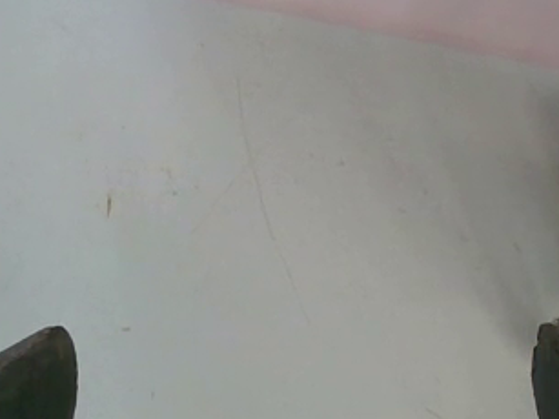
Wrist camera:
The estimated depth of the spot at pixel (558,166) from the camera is 0.743m.
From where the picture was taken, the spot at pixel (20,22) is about 0.633m away.
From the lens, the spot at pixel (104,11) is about 0.674m away.
